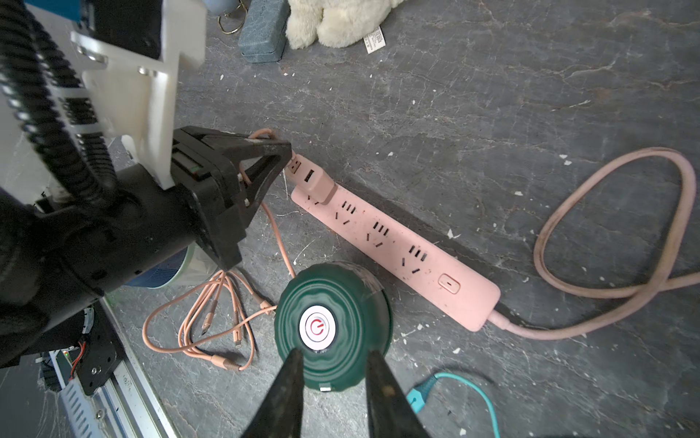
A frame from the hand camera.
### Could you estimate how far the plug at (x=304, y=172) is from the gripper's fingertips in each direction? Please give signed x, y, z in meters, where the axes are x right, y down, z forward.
(-0.032, -0.093, 0.144)

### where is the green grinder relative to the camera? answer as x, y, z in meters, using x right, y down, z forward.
(-0.002, 0.057, 0.163)

